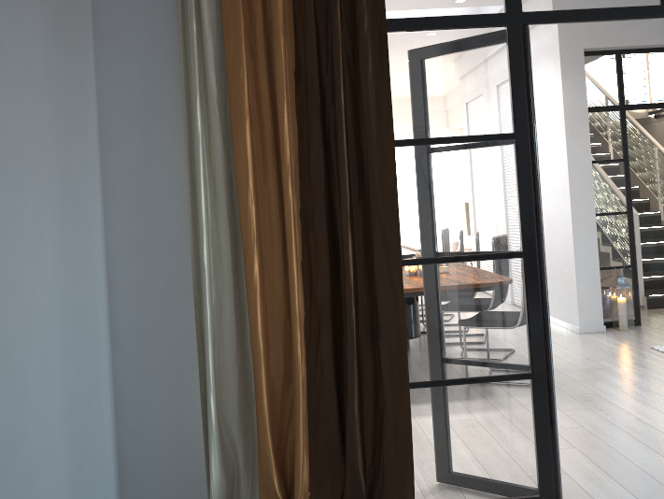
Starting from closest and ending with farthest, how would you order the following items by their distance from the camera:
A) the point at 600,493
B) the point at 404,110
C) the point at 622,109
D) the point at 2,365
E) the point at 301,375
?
1. the point at 2,365
2. the point at 301,375
3. the point at 404,110
4. the point at 600,493
5. the point at 622,109

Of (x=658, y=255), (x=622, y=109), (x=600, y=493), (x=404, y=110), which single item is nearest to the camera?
(x=404, y=110)

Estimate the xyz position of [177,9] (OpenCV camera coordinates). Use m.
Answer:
(-0.61, -0.94, 3.20)

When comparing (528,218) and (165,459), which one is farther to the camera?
(528,218)

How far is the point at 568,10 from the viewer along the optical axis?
11.6ft

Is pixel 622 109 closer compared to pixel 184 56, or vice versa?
pixel 184 56

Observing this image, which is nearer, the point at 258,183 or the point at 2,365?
the point at 2,365

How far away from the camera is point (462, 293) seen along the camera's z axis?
3586mm

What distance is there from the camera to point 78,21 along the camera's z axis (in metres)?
2.99

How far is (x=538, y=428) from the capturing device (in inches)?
143

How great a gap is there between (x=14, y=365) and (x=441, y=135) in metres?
2.06

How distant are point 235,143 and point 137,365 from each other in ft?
3.13

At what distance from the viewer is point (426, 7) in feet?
11.5

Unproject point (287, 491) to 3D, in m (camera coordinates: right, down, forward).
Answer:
(-0.17, 0.92, 3.25)

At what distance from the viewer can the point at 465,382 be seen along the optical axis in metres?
3.60

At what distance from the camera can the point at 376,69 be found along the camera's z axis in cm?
316

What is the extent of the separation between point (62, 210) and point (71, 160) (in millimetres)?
231

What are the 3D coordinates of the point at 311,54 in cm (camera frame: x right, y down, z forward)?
(-8, -76, 318)

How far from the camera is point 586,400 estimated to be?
5.44 metres

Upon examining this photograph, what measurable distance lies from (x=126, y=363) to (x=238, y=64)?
1.25 metres

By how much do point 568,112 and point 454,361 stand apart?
16.0 ft

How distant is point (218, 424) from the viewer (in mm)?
3228

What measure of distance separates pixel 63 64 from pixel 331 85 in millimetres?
1021
